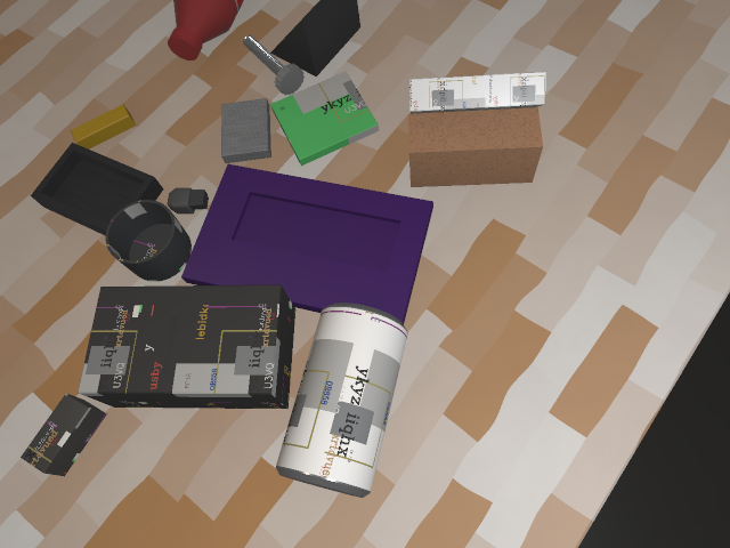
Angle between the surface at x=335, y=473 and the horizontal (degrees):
22 degrees
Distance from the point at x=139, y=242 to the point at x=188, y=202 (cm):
5.6 centimetres
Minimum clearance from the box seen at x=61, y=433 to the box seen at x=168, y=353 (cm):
0.7 centimetres
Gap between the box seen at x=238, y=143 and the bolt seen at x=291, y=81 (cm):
1.4 centimetres
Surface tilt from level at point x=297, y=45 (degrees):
90 degrees
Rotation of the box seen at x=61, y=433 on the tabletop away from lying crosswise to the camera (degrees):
61 degrees
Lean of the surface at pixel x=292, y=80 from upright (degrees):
0 degrees
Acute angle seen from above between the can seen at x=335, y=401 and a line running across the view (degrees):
76 degrees
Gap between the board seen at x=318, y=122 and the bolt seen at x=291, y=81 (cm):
0.6 centimetres
